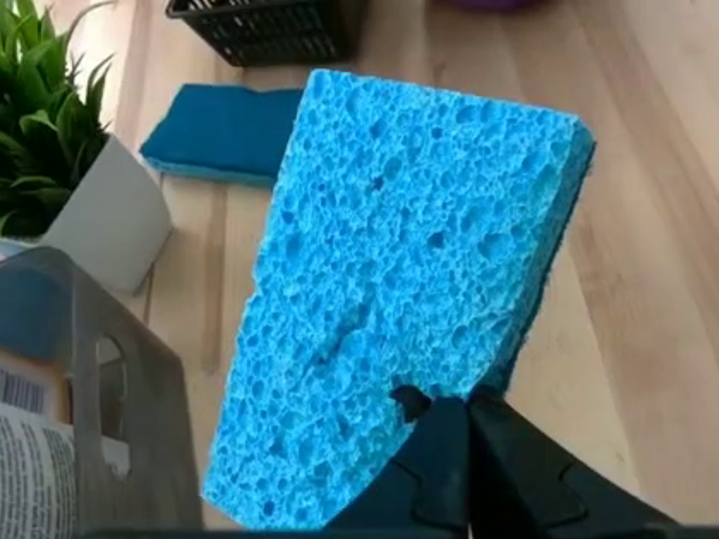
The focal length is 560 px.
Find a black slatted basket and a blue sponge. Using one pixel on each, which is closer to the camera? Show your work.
Black slatted basket: at (261, 33), depth ≈ 33.1 cm
Blue sponge: at (433, 174), depth ≈ 11.1 cm
Comparison: 11.1 < 33.1
Closer to the camera: blue sponge
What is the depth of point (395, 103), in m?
0.116
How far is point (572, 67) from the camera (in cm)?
30.7
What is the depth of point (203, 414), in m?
0.264
